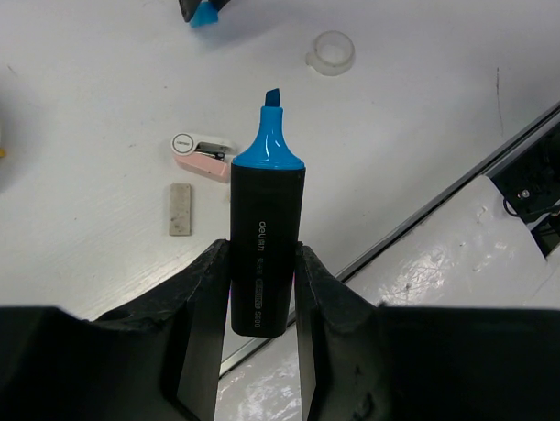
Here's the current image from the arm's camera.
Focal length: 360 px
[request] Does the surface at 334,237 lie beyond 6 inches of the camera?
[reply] Yep
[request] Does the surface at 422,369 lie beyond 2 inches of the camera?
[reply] Nope
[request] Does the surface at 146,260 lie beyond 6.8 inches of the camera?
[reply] Yep
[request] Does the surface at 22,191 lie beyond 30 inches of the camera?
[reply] Nope
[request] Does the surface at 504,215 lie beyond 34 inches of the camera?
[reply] Nope
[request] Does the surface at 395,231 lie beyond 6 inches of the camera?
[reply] Yep
